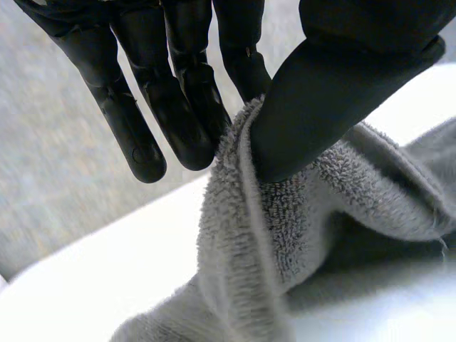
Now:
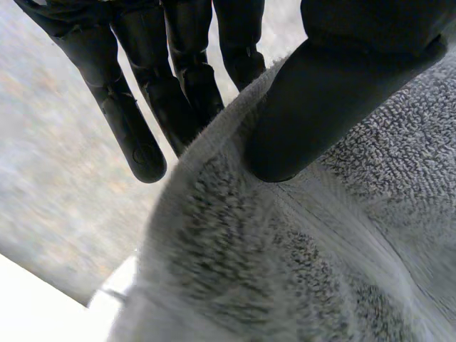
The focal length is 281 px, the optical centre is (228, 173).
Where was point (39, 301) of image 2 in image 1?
out of view
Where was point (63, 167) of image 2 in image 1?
[33, 130]
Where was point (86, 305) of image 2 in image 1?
[8, 280]
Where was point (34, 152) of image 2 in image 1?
[6, 104]
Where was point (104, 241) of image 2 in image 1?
[51, 219]
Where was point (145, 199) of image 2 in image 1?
[111, 189]
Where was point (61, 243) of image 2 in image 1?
[4, 207]
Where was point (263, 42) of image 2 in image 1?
hidden
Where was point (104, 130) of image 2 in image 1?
[89, 105]
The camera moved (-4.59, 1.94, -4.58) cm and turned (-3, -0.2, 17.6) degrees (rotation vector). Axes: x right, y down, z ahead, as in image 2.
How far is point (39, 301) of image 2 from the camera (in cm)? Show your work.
In image 1: out of view, so can't triangulate
Depth ≈ 55.0 cm
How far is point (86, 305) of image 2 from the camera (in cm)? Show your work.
In image 1: (8, 280)
Lens distortion: small
Without the rotation = (8, 280) rotated by (3, 0.2, -17.6) degrees = (54, 323)
Parallax in x = 54 − 86 = -32 px
Pixels from centre = 54 − 228 = -174 px
Depth = (focal length × move right − pixels from centre × move ahead) ÷ parallax = (281 × (-4.59) − (-174) × (-4.58)) ÷ (-32) = (-1289.79 − 796.92) ÷ (-32) = -2086.71 ÷ (-32) = 65.2 cm
